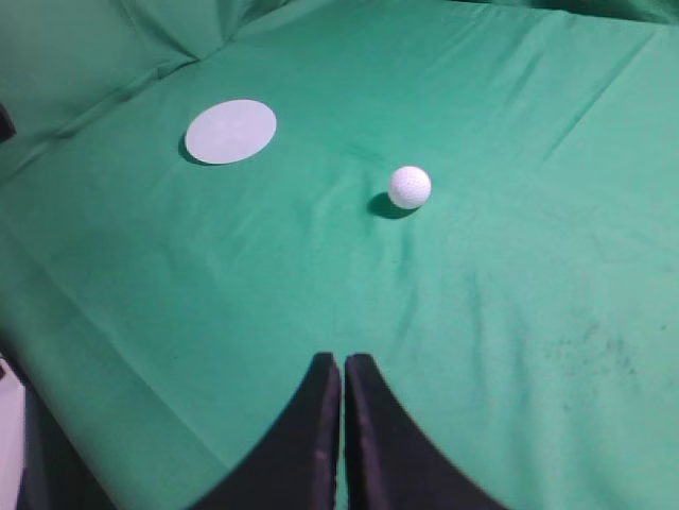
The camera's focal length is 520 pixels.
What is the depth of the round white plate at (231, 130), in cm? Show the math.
Real size ≈ 12.3 cm
Opposite edges: (185, 144), (275, 119)
Size in the image = √((275 - 185)² + (144 - 119)²) = 93 px
Depth = focal length × real size / size in the image = 520 × 12.3 / 93 = 68.8 cm
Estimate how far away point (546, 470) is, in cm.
31.9
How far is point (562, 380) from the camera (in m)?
0.355
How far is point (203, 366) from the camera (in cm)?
43.1
